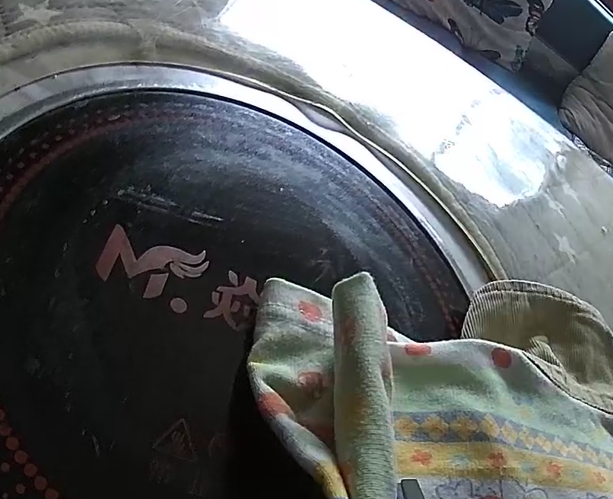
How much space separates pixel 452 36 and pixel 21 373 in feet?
5.60

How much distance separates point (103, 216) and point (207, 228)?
0.130 ft

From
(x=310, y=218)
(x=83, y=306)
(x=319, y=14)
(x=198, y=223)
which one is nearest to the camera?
(x=83, y=306)

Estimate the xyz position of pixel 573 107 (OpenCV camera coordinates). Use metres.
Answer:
(0.893, -0.525, 1.759)

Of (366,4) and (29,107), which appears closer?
(29,107)

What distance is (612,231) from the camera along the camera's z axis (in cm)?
43.0

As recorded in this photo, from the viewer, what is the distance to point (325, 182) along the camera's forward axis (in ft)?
0.86

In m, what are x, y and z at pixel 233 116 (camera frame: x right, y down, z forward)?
(-0.034, -0.062, 0.257)

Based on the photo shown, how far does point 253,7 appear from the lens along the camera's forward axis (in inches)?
13.10

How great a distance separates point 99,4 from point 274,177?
0.14 m

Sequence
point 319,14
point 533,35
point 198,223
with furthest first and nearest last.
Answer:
point 533,35 > point 319,14 > point 198,223

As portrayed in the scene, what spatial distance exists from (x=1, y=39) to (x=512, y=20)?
5.798 ft

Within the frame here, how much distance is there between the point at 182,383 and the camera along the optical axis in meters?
0.17

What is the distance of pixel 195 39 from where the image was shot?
0.917ft

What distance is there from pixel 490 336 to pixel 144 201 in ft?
0.52

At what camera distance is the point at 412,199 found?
0.949 feet

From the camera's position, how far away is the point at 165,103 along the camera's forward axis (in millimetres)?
239

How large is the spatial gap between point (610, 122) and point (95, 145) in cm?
196.4

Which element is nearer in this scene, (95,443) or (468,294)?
(95,443)

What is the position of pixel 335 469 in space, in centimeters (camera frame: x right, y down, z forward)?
(0.7, 5.7, 13.9)

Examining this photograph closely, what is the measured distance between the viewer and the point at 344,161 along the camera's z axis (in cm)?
27.9

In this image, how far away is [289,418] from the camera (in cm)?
15.7
